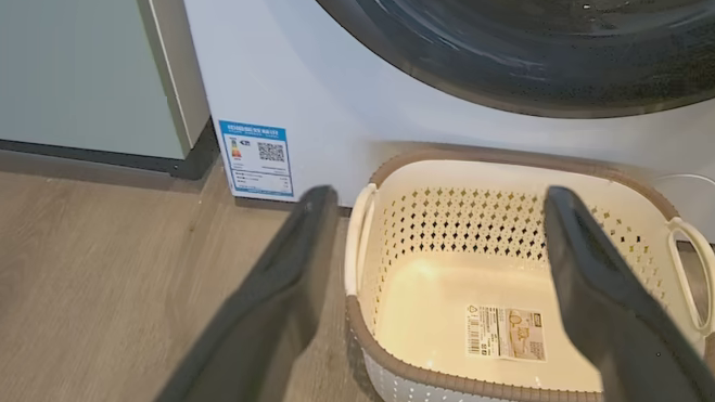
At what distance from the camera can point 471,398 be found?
38.2 centimetres

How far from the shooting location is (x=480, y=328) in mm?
546

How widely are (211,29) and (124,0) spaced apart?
7.1cm

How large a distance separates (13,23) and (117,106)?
0.360ft

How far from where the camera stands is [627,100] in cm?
38.3

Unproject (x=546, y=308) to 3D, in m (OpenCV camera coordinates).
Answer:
(0.199, 0.115, 0.562)

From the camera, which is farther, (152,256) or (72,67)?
(152,256)

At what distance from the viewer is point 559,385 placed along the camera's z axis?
0.507 metres

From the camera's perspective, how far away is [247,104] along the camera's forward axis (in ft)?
1.692

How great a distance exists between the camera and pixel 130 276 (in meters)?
0.619

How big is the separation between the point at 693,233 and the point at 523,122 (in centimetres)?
17.4

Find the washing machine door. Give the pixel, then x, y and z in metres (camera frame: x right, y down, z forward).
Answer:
(422, 43), at (0.047, -0.115, 0.384)

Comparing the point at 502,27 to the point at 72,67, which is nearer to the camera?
the point at 502,27

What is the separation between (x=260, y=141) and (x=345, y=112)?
0.336 ft

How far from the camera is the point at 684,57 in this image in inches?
13.86

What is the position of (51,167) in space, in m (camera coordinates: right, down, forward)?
(-0.373, -0.044, 0.717)

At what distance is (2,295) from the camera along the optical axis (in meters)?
0.615

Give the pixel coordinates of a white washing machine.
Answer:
(259,20)

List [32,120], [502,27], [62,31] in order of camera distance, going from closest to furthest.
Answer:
[502,27]
[62,31]
[32,120]
